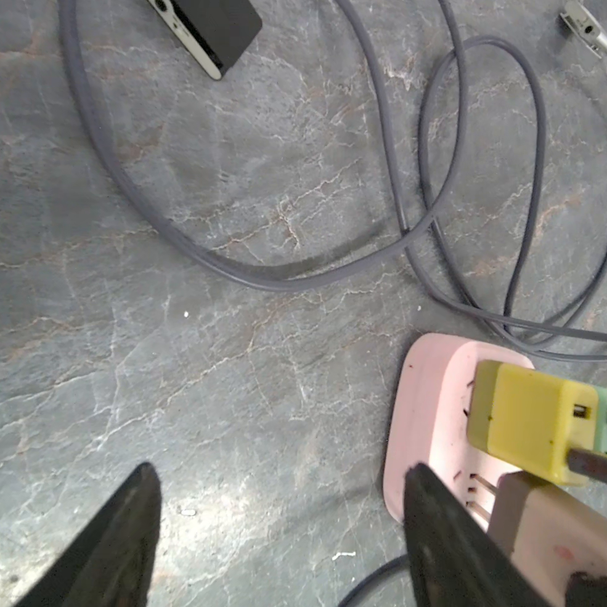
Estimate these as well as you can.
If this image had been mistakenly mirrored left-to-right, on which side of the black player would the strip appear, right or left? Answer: left
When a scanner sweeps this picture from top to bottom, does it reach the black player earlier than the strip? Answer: yes
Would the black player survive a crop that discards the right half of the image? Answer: yes
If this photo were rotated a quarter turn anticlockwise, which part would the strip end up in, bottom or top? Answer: top
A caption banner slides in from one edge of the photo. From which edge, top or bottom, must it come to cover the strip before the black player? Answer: bottom
